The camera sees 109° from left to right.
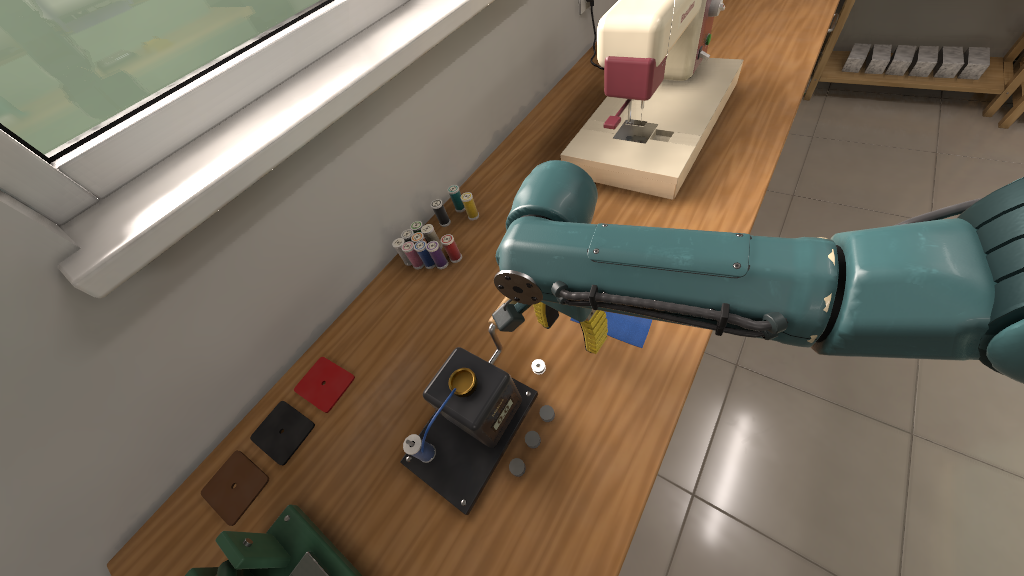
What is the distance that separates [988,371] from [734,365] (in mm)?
683

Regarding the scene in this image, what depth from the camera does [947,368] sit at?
3.667 feet

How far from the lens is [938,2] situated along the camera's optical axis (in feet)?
5.55

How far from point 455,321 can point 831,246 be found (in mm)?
525

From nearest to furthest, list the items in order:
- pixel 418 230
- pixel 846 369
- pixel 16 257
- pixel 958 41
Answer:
pixel 16 257
pixel 418 230
pixel 846 369
pixel 958 41

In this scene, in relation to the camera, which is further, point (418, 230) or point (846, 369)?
point (846, 369)

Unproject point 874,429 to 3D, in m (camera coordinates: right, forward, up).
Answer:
(1.054, 1.064, -0.411)

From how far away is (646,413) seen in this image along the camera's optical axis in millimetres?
495

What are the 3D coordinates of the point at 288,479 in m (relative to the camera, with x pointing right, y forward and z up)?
(-0.328, 0.538, -0.281)

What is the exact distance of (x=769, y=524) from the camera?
98.7 centimetres

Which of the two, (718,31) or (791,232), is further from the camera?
(791,232)

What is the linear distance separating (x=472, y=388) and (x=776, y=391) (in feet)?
3.86

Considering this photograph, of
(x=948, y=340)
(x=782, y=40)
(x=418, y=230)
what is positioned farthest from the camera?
(x=782, y=40)

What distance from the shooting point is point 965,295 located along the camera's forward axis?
168 millimetres

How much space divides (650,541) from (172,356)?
1.17 meters

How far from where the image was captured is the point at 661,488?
1.08 meters

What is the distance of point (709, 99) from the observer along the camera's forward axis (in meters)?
0.78

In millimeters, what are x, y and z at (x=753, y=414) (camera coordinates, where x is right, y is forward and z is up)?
(757, 1148, -397)

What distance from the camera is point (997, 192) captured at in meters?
0.18

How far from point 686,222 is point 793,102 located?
442mm

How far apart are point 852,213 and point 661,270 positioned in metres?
1.84

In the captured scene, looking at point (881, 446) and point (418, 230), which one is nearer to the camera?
point (418, 230)

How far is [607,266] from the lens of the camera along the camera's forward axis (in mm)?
253
